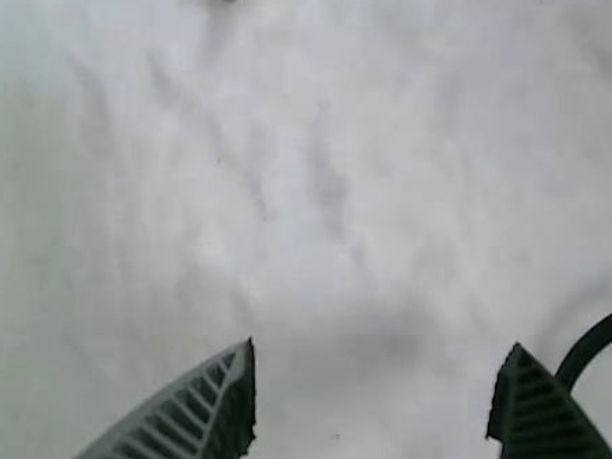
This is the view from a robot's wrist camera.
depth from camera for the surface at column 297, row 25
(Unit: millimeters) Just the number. 140
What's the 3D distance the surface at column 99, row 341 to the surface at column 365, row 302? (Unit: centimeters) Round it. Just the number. 7
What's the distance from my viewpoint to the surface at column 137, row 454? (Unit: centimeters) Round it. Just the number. 9
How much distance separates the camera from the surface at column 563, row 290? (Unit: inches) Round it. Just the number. 5
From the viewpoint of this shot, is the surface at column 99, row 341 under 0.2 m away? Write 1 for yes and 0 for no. 1
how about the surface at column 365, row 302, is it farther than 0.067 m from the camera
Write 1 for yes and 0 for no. 1
